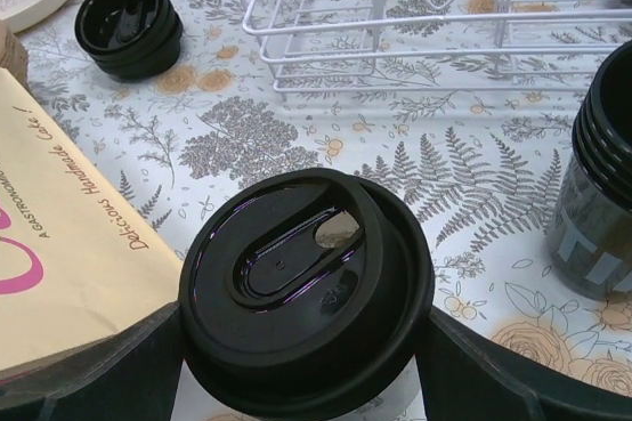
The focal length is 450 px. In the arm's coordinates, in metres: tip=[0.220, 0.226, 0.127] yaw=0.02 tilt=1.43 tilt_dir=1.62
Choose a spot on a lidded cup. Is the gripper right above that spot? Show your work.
Lidded cup: at (306, 292)
Spot straight below the gripper: (299, 314)
Error right in the picture: about 0.006 m
Error up in the picture: about -0.003 m
Picture right, in the arm's axes = (cos(yaw), sin(yaw)) = (cos(0.02), sin(0.02)) = (1.000, 0.020)
Picture up, in the arm's axes = (-sin(yaw), cos(yaw)) = (-0.020, 1.000)
Move = error right * picture right + error up * picture up = 0.006 * (1.000, 0.020) + (-0.003) * (-0.020, 1.000) = (0.006, -0.003) m
Goal = tip + move = (0.220, 0.226) + (0.006, -0.003) = (0.226, 0.223) m
Length of the move = sqrt(0.006^2 + (-0.003)^2) = 0.007 m
Lined up (within 0.02 m)? 0.007 < 0.02, so yes
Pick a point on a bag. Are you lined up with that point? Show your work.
Bag: at (31, 275)
Spot straight below the gripper: (299, 314)
Error right in the picture: about -0.100 m
Error up in the picture: about 0.019 m
Picture right, in the arm's axes = (cos(yaw), sin(yaw)) = (cos(0.02), sin(0.02)) = (1.000, 0.020)
Picture up, in the arm's axes = (-sin(yaw), cos(yaw)) = (-0.020, 1.000)
Move = error right * picture right + error up * picture up = -0.100 * (1.000, 0.020) + 0.019 * (-0.020, 1.000) = (-0.100, 0.017) m
Goal = tip + move = (0.220, 0.226) + (-0.100, 0.017) = (0.120, 0.243) m
Length of the move = sqrt((-0.100)^2 + 0.017^2) = 0.101 m
Lined up (within 0.02 m)? 0.101 >= 0.02, so no
